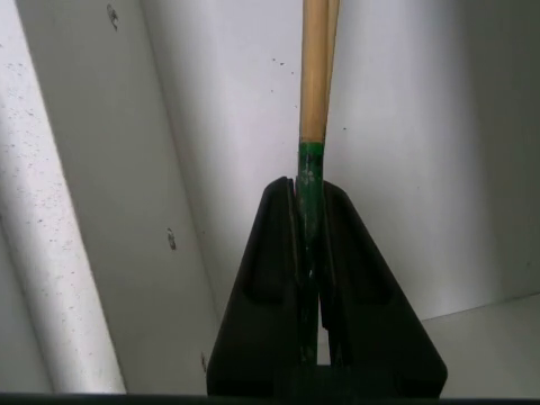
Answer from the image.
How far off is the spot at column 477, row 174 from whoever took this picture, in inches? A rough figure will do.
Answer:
9 in.
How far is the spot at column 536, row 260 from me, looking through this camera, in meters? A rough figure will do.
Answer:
0.23 m.
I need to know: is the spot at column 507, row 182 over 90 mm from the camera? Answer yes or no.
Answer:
Yes.
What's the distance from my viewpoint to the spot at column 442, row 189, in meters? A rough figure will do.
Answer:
0.22 m.
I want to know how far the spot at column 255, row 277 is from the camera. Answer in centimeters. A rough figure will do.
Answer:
9 cm.
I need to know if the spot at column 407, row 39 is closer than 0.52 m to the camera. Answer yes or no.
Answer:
Yes.
